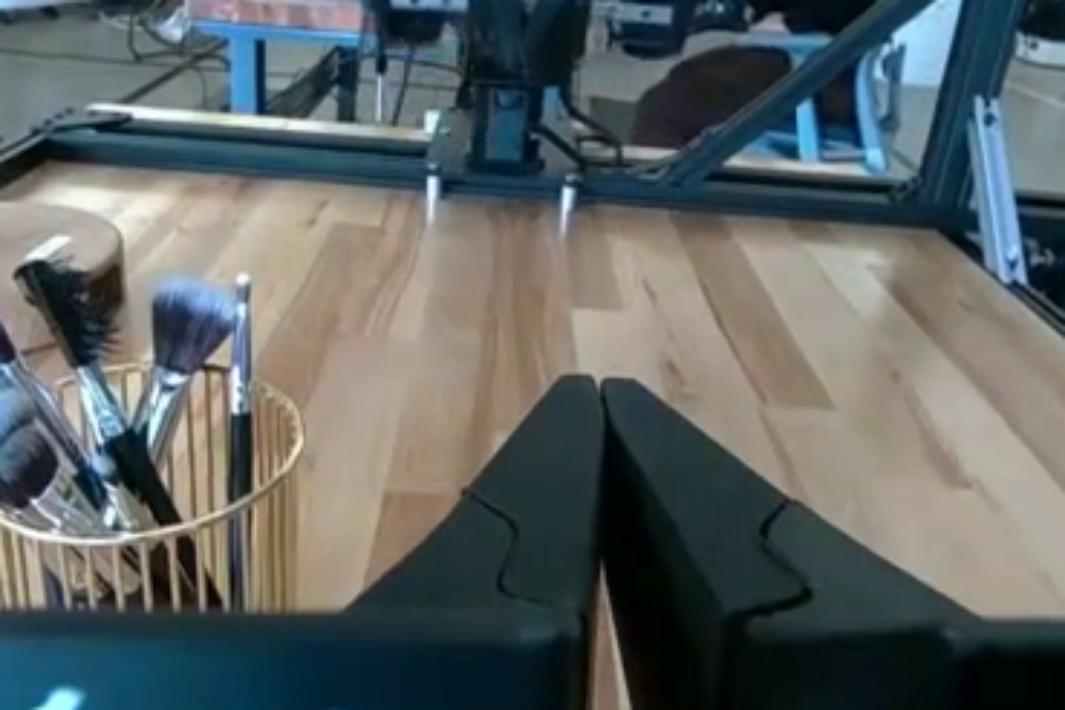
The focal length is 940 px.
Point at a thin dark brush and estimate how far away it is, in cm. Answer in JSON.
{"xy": [194, 310], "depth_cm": 25.0}
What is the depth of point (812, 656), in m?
0.051
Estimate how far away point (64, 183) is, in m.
0.699
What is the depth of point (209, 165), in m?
0.759
